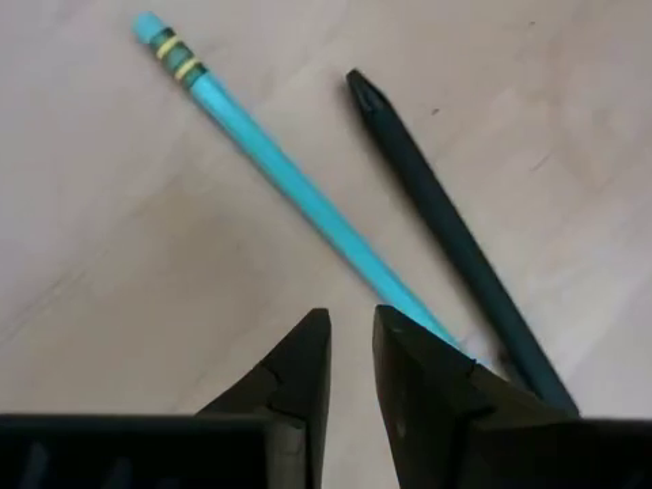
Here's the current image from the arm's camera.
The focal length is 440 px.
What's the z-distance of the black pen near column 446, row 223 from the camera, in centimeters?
About 13.5 cm.
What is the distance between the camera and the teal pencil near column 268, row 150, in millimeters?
It's roughly 118 mm from the lens.
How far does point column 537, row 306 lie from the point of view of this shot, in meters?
0.157 m.
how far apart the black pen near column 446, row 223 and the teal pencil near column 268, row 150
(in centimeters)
approx 5.8 cm
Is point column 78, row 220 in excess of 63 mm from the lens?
yes
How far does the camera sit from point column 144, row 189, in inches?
About 4.5 in from the camera.
